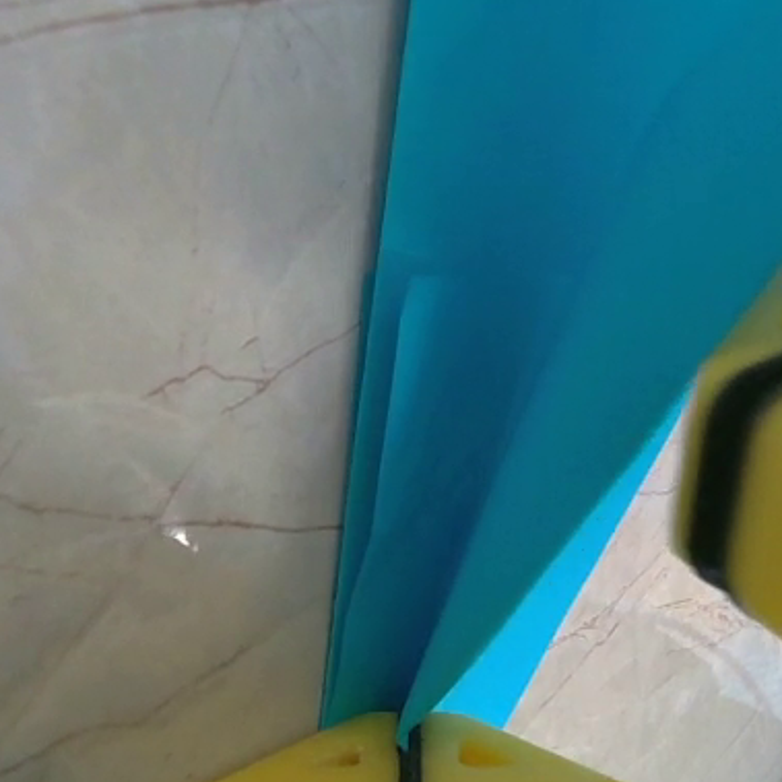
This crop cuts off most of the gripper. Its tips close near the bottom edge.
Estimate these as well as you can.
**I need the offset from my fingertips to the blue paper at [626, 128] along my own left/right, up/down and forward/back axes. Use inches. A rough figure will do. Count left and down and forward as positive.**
(-1, -3, 0)

